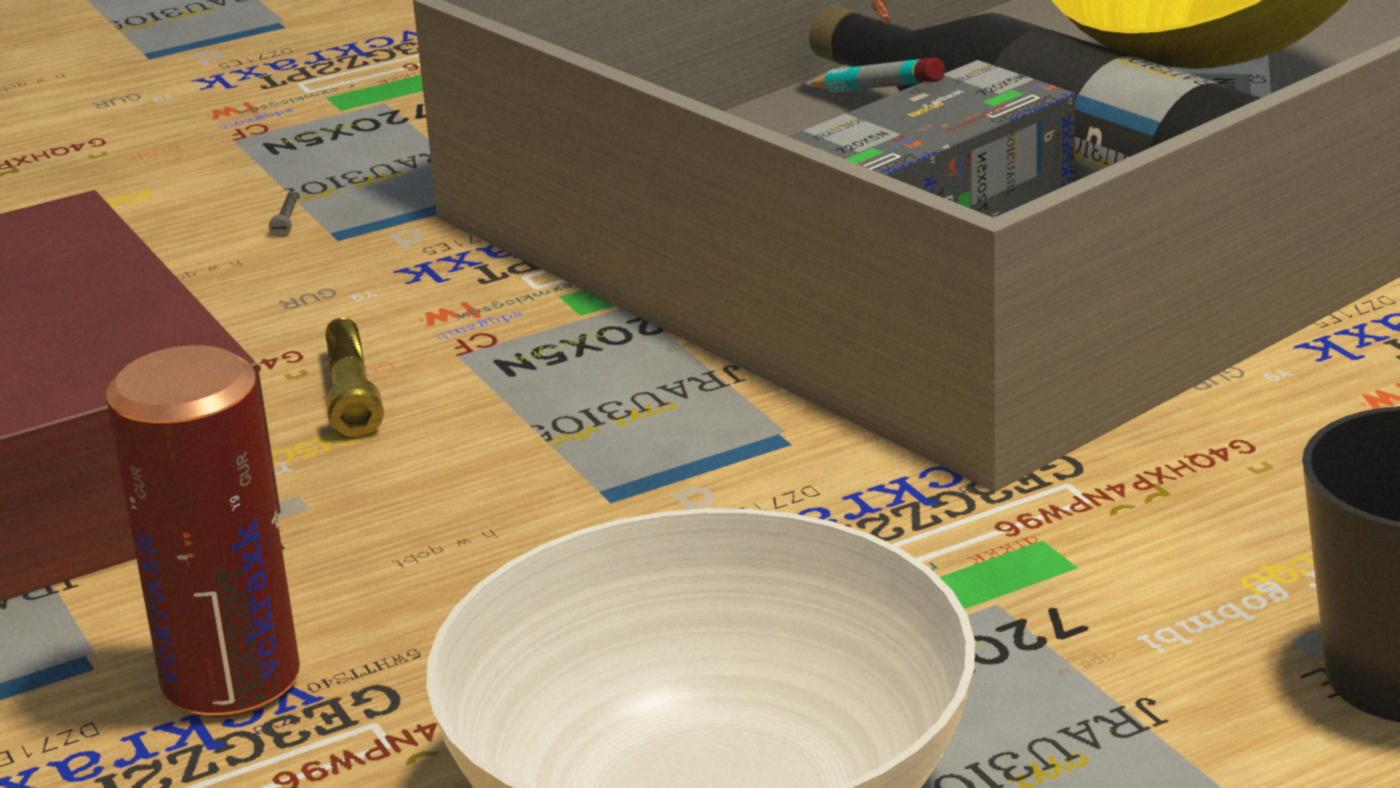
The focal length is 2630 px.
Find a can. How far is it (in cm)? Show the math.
Position in the image: (205, 529)
Edge pixels: (174, 347), (235, 715)
Size in the image = sqrt((235 - 174)^2 + (715 - 347)^2) = 373 px
Real size: about 14.0 cm
Distance = focal length * real size / size in the image = 2630 * 14.0 / 373 = 98.7 cm
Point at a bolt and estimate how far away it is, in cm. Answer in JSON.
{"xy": [350, 384], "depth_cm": 116.1}
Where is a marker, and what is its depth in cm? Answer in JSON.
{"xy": [881, 75], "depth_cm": 132.0}
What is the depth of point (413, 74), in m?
1.551
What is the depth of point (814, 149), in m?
1.121
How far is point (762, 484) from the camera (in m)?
1.114
